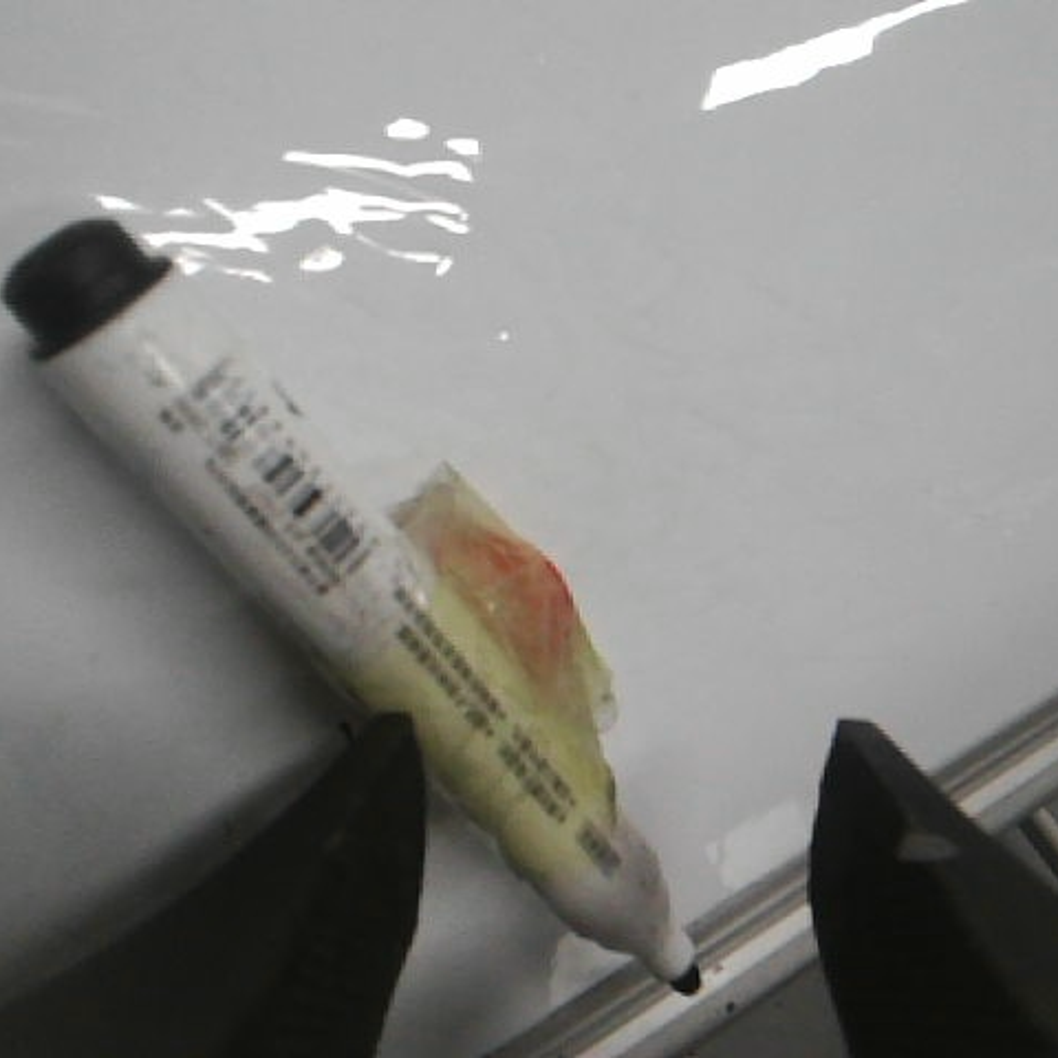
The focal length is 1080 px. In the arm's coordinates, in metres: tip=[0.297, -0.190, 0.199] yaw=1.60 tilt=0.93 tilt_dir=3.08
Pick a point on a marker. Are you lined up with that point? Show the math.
Marker: at (342, 560)
Spot straight below the gripper: (591, 857)
Error right in the image ≈ -0.031 m
Error up in the image ≈ 0.020 m
Image right, in the arm's axes = (cos(yaw), sin(yaw)) = (cos(1.60), sin(1.60)) = (-0.029, 1.000)
Image up, in the arm's axes = (-sin(yaw), cos(yaw)) = (-1.000, -0.029)
Move = error right * image right + error up * image up = -0.031 * (-0.029, 1.000) + 0.020 * (-1.000, -0.029) = (-0.019, -0.032) m
Goal = tip + move = (0.297, -0.190) + (-0.019, -0.032) = (0.278, -0.222) m
Length of the move = sqrt((-0.019)^2 + (-0.032)^2) = 0.037 m
Lined up (within 0.02 m)? 0.037 >= 0.02, so no
